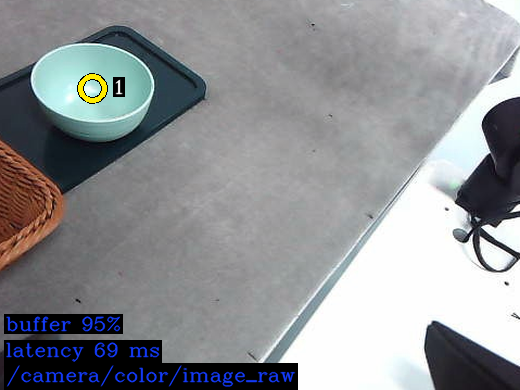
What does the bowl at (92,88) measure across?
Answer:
The breadth of the bowl at (92,88) is about 11.7 centimetres.
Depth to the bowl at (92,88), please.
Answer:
The bowl at (92,88) has a depth from the camera of 55.9 centimetres.
